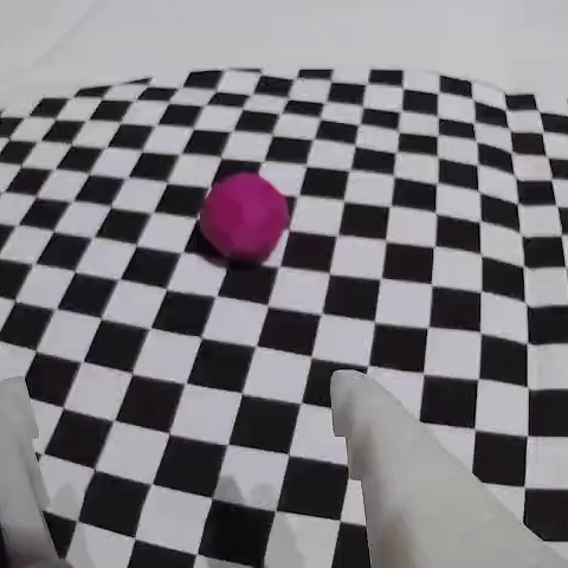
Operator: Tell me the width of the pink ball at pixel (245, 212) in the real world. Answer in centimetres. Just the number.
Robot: 3.1
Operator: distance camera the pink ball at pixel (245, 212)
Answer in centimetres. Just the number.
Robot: 23.6
